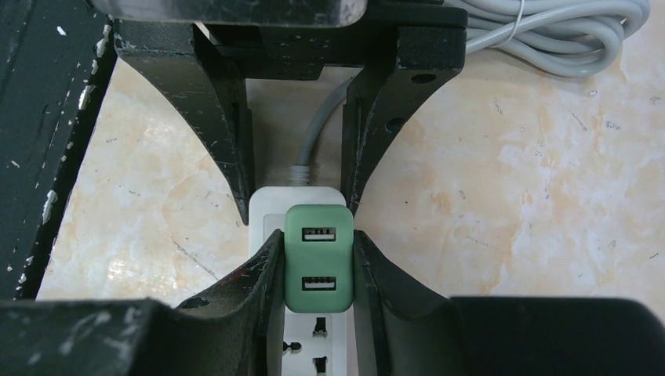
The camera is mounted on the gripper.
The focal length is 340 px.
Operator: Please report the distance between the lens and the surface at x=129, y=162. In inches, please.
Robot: 8in
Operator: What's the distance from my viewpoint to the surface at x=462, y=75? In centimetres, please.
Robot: 22cm
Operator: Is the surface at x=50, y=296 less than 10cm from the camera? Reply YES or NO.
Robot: NO
